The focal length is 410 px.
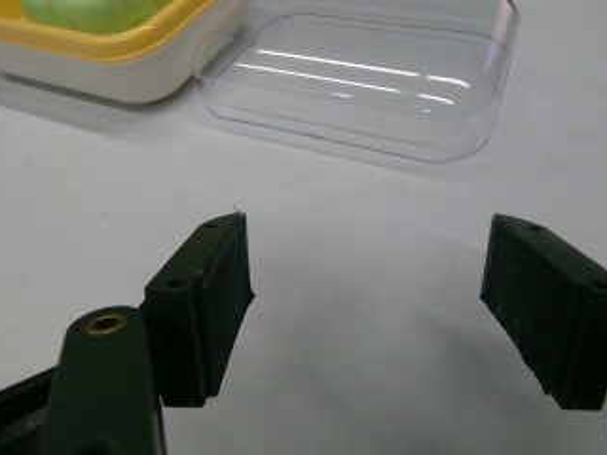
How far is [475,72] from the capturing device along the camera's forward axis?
17.9cm

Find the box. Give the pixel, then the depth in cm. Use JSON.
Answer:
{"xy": [91, 57], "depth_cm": 17.6}

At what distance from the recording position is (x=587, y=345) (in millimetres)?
64

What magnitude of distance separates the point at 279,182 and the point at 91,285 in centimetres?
7.3

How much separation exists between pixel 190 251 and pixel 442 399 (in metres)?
0.075

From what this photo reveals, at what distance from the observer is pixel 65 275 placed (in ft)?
0.480

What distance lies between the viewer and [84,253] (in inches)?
5.94

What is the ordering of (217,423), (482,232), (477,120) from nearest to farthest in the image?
1. (217,423)
2. (482,232)
3. (477,120)

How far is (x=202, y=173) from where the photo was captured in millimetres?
167

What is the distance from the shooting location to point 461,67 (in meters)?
0.183

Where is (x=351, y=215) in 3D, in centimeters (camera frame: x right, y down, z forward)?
(1.7, -0.4, 14.4)

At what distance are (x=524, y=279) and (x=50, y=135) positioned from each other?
0.204 metres

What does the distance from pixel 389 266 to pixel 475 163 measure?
0.055 metres

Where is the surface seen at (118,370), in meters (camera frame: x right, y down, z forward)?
(-0.024, 0.019, 0.056)

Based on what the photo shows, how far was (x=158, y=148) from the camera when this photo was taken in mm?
179

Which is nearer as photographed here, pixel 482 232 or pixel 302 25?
pixel 482 232

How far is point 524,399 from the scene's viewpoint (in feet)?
0.334

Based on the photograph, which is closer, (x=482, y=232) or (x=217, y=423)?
(x=217, y=423)

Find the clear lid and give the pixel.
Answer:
[367,80]
